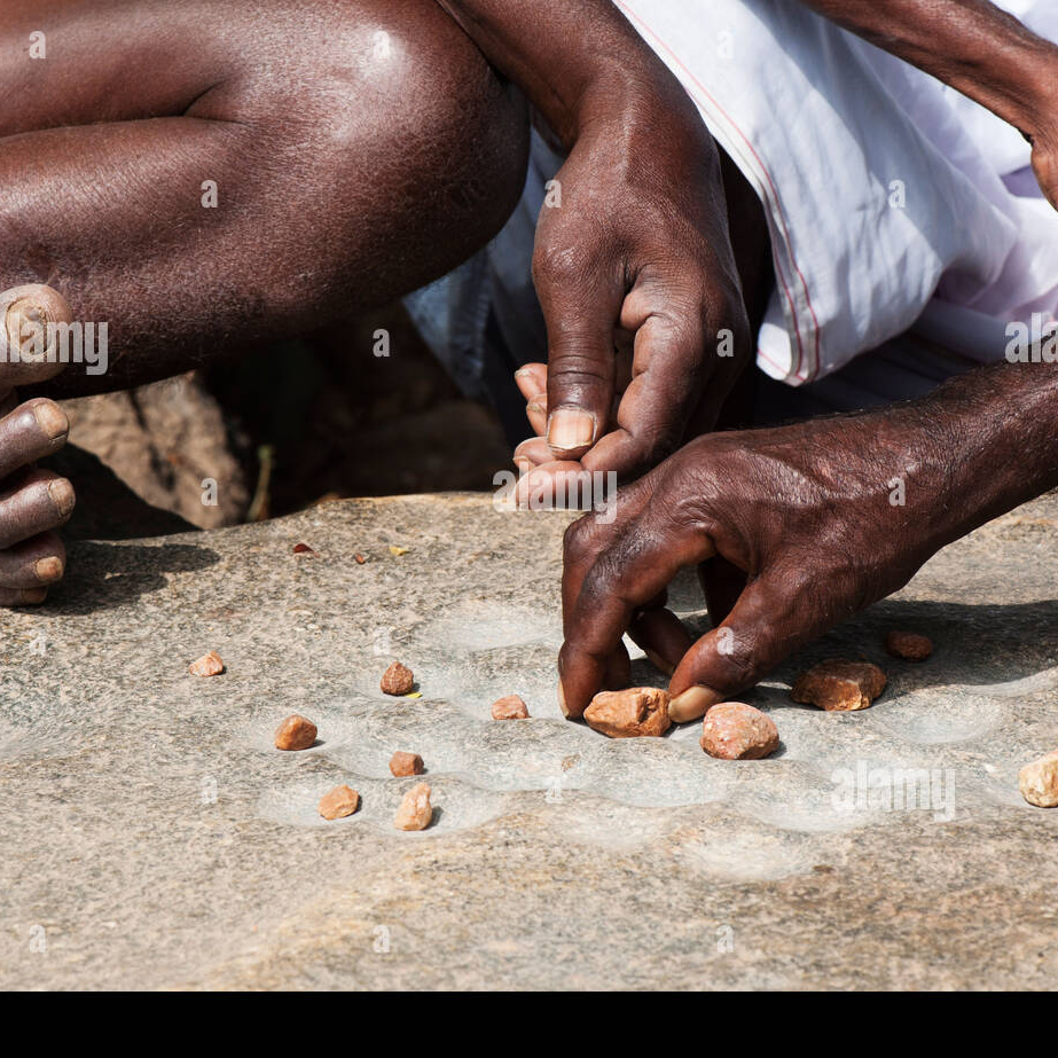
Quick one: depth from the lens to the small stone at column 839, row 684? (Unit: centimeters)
68.8
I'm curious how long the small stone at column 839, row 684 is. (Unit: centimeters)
3.0
